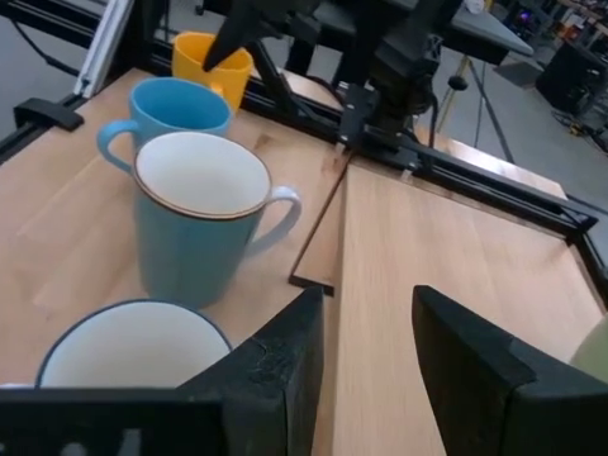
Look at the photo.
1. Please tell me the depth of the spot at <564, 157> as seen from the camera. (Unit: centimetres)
About 339.8 cm.
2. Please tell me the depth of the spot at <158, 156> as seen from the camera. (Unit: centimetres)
About 29.1 cm.
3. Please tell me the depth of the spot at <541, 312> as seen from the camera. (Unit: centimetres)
About 25.3 cm.
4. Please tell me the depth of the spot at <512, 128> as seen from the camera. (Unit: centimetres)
About 348.6 cm.
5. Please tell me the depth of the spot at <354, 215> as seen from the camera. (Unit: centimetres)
About 26.1 cm.
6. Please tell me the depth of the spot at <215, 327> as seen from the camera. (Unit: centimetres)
About 22.3 cm.
